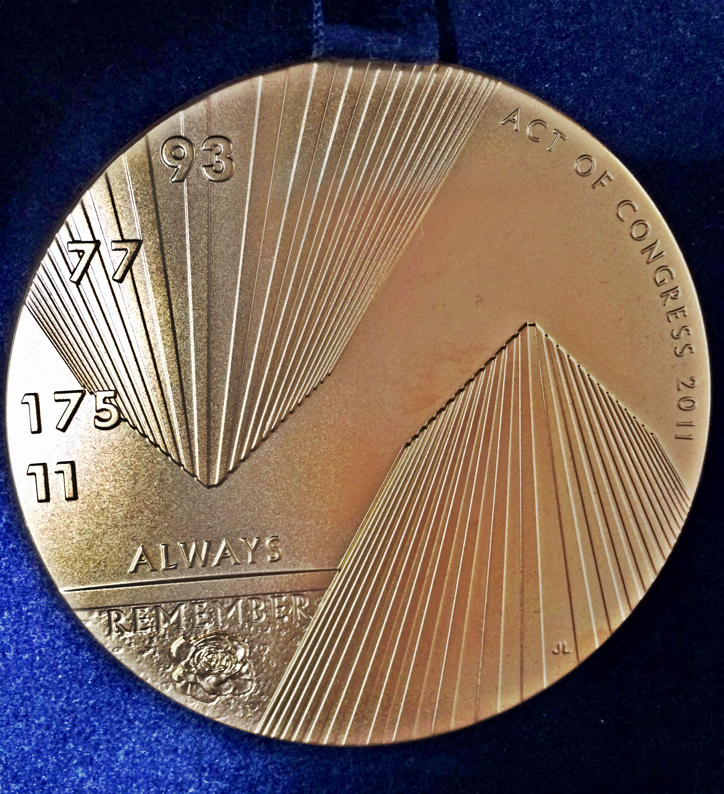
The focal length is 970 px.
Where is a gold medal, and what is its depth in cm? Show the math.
Location: (359, 400)
Endpoints: (36, 543), (679, 257)
Size in the image = √((679 - 36)² + (543 - 257)²) = 704 px
True size ≈ 7.6 cm
Depth = focal length · true size / size in the image = 970 · 7.6 / 704 = 10.5 cm
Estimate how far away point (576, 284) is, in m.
0.106
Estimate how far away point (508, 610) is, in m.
0.108
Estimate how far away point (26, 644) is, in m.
0.108
